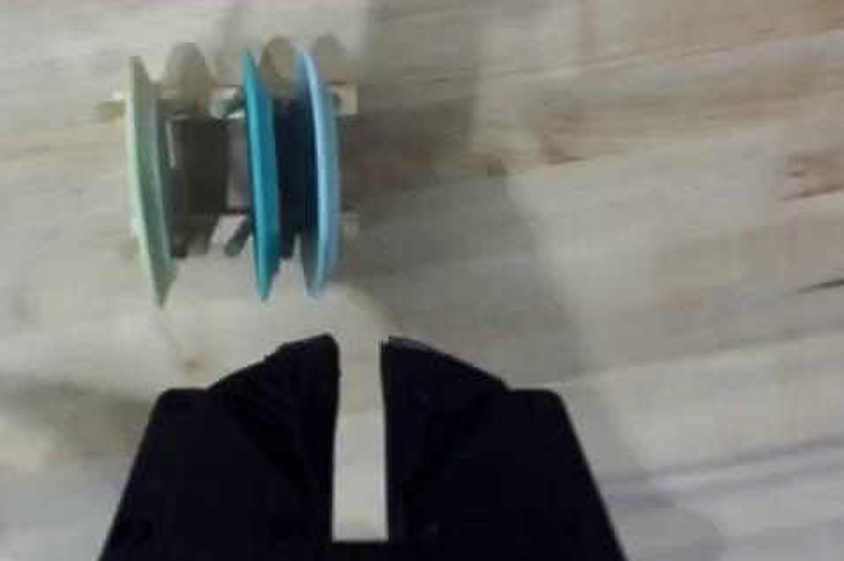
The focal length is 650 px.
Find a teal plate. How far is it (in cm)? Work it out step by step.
Location: (258, 97)
Edge pixels: (254, 62), (271, 285)
Apparent size = √((271 − 254)² + (285 − 62)²) = 224 px
True size ≈ 9.2 cm
Depth = focal length × true size ÷ apparent size = 650 × 9.2 ÷ 224 = 26.7 cm
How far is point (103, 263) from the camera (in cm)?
38.0
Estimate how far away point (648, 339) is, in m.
0.404
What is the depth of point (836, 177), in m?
0.373
